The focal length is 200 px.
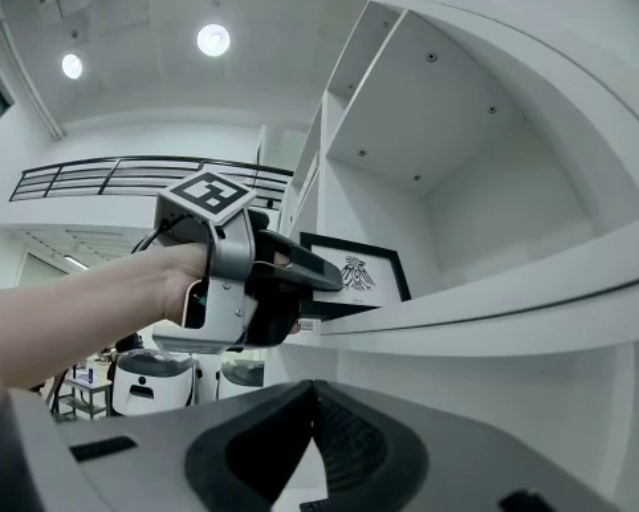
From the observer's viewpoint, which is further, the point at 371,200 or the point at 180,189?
the point at 371,200

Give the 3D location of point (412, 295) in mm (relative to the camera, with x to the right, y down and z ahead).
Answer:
(154, 62, 310)

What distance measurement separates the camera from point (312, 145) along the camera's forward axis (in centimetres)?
67.2

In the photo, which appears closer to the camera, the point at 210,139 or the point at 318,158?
the point at 318,158

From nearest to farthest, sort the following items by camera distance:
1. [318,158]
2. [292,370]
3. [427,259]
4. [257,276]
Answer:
[257,276]
[427,259]
[318,158]
[292,370]

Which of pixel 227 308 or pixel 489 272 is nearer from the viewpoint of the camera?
pixel 227 308

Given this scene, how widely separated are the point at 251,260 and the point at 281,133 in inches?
186.11

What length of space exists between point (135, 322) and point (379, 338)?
17.9 cm

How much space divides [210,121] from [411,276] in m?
4.95

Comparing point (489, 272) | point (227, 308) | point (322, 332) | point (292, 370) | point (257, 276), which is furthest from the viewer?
point (292, 370)

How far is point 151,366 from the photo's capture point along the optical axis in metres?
0.92

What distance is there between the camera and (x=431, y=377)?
337mm

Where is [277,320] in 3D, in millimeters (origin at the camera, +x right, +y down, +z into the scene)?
(-43, 65, 193)

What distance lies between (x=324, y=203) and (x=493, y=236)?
0.28m

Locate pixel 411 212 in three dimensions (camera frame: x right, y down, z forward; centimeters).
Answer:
(18.2, -8.8, 38.1)

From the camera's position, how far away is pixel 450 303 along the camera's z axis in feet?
0.27

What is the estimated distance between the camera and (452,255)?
0.34 m

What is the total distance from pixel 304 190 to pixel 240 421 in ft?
1.61

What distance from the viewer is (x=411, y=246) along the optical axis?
34.5 centimetres

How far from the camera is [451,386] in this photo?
0.29 m

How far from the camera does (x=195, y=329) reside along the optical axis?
112 millimetres

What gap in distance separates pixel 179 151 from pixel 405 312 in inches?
174.46

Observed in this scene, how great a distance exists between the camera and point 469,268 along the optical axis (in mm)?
297
